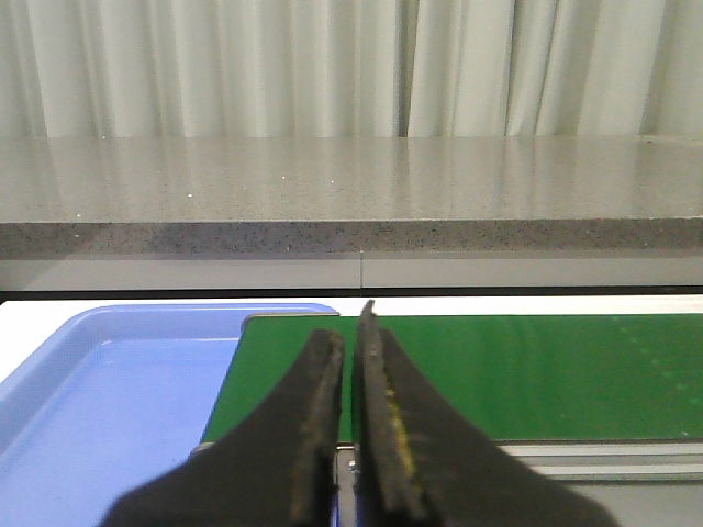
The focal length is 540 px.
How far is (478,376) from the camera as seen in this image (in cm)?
36.1

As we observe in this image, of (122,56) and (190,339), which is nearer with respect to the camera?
(190,339)

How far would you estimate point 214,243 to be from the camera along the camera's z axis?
2.011ft

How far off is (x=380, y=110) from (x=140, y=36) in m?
0.498

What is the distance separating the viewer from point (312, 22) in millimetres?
1074

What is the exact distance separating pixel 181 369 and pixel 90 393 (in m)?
0.075

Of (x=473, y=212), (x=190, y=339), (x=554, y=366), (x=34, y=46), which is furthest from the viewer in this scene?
(x=34, y=46)

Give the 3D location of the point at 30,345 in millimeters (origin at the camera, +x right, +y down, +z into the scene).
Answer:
(-317, 105, 535)

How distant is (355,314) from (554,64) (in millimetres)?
783

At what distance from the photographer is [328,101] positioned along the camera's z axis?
1120 millimetres

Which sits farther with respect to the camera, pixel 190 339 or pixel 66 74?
pixel 66 74

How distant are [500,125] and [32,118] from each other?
973 millimetres

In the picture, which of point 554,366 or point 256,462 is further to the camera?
point 554,366

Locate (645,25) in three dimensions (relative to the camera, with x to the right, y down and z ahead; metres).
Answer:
(0.573, -0.417, 1.062)

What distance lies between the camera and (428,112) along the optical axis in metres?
1.142

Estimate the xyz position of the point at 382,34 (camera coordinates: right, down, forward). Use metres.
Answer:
(0.061, -0.409, 1.082)

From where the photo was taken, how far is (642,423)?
31.4 cm

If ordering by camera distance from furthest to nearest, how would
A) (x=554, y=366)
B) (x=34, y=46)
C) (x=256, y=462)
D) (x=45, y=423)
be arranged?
(x=34, y=46) > (x=45, y=423) > (x=554, y=366) > (x=256, y=462)

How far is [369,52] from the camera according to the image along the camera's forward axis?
109.9cm

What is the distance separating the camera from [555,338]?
40.5 cm

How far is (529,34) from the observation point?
107.8cm

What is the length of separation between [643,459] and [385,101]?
92.3cm

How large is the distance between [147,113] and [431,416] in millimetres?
1170
